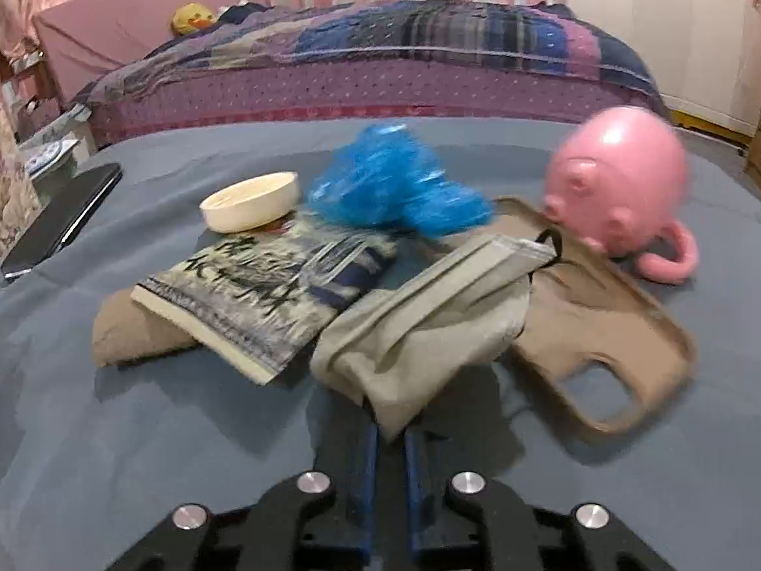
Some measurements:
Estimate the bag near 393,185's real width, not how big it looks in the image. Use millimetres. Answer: 51 mm
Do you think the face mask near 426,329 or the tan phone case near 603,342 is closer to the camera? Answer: the face mask
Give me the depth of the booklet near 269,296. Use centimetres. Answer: 15.3 cm
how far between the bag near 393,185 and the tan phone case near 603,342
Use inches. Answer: 4.7 in
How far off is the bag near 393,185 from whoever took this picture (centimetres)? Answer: 18.8 cm
